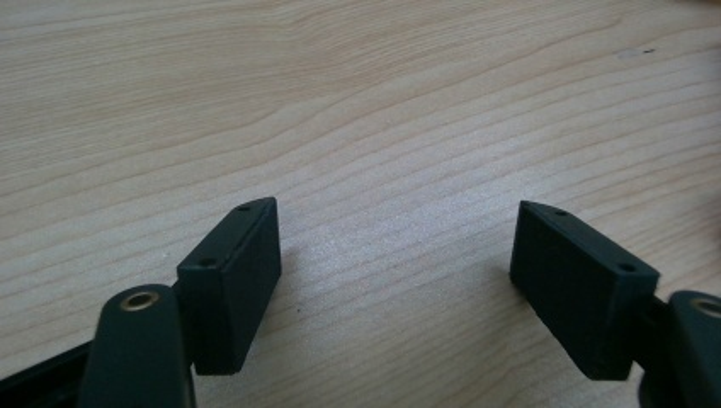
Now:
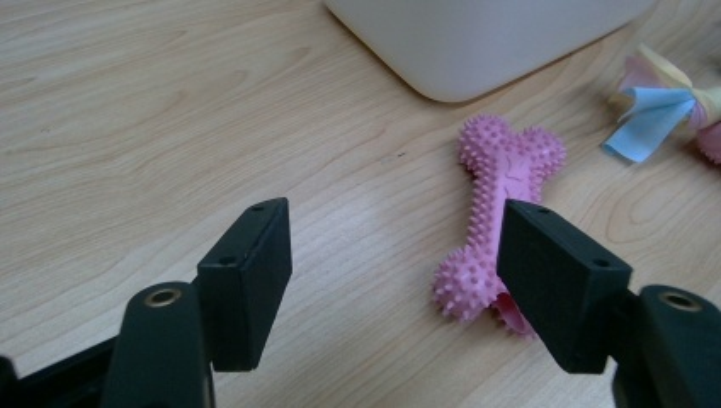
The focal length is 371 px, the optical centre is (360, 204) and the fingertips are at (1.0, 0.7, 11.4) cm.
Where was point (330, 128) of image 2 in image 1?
[544, 9]
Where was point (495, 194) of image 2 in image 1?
out of view
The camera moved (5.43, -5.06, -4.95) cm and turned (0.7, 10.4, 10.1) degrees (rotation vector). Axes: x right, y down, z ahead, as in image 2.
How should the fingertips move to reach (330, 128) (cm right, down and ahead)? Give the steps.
In image 1: (544, 9)
Lens distortion: small
Corrected for the turn = (544, 9) rotated by (-0.7, -10.4, -10.1) degrees = (433, 5)
Parallax in y = 5 − 128 = -123 px
Pixels from centre = 5 − 204 = -199 px
Depth = (focal length × move down − pixels from centre × move ahead) ÷ parallax = (371 × (-5.06) − (-199) × (-4.95)) ÷ (-123) = (-1877.26 − 985.05) ÷ (-123) = -2862.31 ÷ (-123) = 23.3 cm
Right of the camera = (x − centre x) × depth ÷ focal length = (330 − 360) × 23.3 ÷ 371 = -1.9 cm
Down from the camera = (y − centre y) × depth ÷ focal length = (128 − 204) × 23.3 ÷ 371 = -4.8 cm
Offset = (right, down, depth) − fingertips = (-1.9, -4.8, 23.3) − (1.0, 0.7, 11.4) = (-2.9, -5.5, 11.9) cm
Is that point where the fingertips would close? no
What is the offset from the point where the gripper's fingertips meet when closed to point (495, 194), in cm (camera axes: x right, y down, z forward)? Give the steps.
In image 1: out of view, so can't triangulate
Depth ≈ 17.8 cm
Right of the camera = (x − centre x) × depth ÷ focal length = (495 − 360) × 17.8 ÷ 371 = 6.5 cm
Down from the camera = (y − centre y) × depth ÷ focal length = (194 − 204) × 17.8 ÷ 371 = -0.5 cm
Offset = (right, down, depth) − fingertips = (6.5, -0.5, 17.8) − (1.0, 0.7, 11.4) = (5.5, -1.2, 6.4) cm
Is that point where the fingertips would close? no
